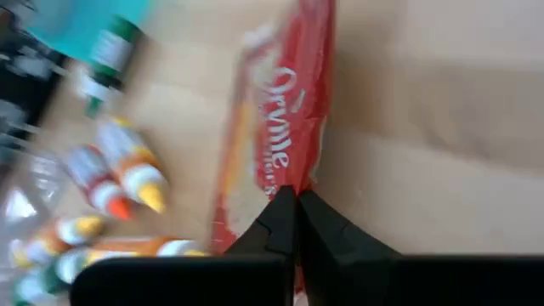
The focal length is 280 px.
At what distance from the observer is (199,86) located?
25.1cm

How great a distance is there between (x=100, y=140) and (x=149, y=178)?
3.20 inches

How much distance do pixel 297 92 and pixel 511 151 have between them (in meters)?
0.095

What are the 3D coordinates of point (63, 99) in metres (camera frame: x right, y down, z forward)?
(-0.335, -0.085, 0.441)

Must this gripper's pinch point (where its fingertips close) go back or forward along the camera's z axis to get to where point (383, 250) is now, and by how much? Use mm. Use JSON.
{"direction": "back", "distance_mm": 48}

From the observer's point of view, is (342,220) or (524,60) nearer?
(342,220)

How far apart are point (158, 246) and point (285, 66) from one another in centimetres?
13.6

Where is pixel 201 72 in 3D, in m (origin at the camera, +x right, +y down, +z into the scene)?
(-0.065, -0.073, 0.255)

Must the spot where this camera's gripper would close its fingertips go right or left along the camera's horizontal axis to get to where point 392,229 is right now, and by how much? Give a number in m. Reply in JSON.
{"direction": "right", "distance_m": 0.048}

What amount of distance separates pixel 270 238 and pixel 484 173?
0.356 ft

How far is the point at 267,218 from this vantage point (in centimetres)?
7.5

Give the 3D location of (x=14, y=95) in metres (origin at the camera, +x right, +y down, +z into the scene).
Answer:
(-0.414, -0.090, 0.442)

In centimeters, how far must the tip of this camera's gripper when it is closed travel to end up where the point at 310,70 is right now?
5.5

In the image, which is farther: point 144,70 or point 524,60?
point 144,70

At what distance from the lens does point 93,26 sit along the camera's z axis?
12.84 inches

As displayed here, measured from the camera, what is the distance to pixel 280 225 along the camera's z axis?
0.233ft

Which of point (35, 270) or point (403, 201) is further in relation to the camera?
point (35, 270)

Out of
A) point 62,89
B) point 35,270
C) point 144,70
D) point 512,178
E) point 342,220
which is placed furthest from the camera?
point 62,89

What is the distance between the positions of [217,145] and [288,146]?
0.369 ft

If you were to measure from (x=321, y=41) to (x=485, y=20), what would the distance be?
8.8 centimetres

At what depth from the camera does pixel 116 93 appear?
32.3 cm

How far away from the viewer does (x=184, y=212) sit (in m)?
0.213

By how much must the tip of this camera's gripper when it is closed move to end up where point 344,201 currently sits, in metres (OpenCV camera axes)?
(0.029, 0.008, 0.040)

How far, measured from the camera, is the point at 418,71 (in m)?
0.147

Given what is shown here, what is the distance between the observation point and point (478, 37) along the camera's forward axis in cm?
13.6

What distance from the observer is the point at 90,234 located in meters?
0.245

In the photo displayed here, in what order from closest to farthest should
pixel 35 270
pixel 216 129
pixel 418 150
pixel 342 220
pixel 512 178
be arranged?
1. pixel 342 220
2. pixel 512 178
3. pixel 418 150
4. pixel 216 129
5. pixel 35 270
